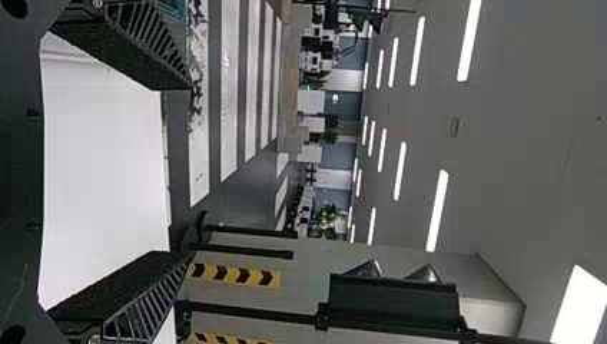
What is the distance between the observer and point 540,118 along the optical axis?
2.38 m

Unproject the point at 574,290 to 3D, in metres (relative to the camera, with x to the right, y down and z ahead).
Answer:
(1.681, 0.743, 1.910)

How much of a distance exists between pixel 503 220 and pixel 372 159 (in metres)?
7.51

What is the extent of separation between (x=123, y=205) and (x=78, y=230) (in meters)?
0.10

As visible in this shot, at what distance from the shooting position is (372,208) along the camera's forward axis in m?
9.24

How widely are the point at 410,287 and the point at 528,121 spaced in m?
1.81

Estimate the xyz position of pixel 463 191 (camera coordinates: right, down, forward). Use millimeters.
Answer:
(1846, 241, 3580)

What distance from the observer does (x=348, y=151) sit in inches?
512.24

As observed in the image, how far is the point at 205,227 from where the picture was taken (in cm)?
286.0

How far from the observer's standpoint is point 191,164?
2526mm

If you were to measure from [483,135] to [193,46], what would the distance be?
9.551 feet

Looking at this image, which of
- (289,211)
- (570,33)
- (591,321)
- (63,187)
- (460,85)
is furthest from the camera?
(289,211)

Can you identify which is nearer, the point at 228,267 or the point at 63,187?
the point at 63,187

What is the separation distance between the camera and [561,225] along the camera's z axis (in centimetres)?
207.2

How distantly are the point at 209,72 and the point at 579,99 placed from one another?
276.5 centimetres

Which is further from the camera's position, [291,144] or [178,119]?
[291,144]

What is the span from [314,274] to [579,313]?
1.75 metres

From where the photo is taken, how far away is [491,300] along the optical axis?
2383 mm

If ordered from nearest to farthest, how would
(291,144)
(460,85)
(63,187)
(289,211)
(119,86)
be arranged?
(63,187) → (119,86) → (460,85) → (291,144) → (289,211)

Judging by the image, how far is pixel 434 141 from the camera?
4.68m

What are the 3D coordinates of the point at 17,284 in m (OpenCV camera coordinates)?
(-0.121, 0.048, 0.131)

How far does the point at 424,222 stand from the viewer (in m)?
4.75

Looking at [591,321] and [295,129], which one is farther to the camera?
[295,129]
